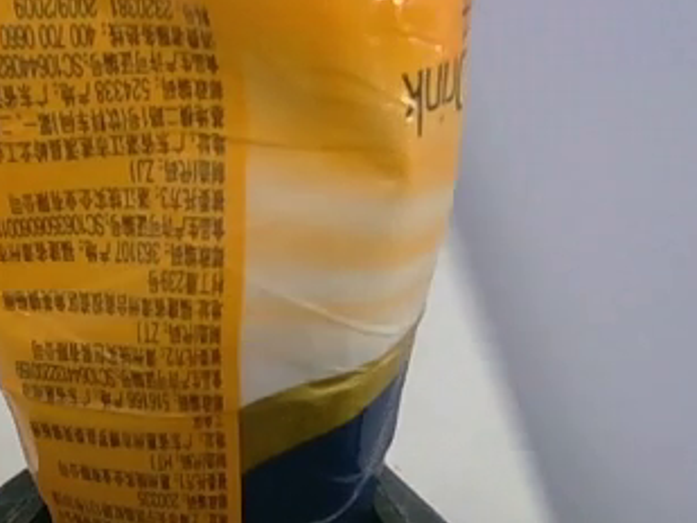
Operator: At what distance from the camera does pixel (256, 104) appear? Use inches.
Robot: 3.5 inches
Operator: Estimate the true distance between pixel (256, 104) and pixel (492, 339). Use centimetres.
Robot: 76.5 centimetres
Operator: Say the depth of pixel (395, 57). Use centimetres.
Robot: 9.1 centimetres
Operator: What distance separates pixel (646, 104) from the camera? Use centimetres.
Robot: 72.0 centimetres
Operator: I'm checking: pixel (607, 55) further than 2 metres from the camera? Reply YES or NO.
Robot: NO
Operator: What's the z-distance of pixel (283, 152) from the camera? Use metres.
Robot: 0.091 metres
